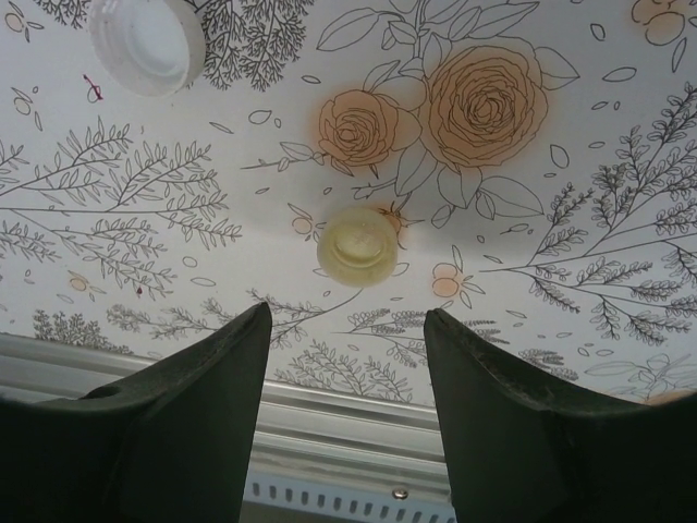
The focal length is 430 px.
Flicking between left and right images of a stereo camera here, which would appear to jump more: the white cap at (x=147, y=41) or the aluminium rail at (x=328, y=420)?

the white cap

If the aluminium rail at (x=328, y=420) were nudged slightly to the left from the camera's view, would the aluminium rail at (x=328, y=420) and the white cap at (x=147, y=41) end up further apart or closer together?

closer together

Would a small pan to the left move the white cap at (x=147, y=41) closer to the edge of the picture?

no

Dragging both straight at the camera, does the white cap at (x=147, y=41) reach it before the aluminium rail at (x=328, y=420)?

yes

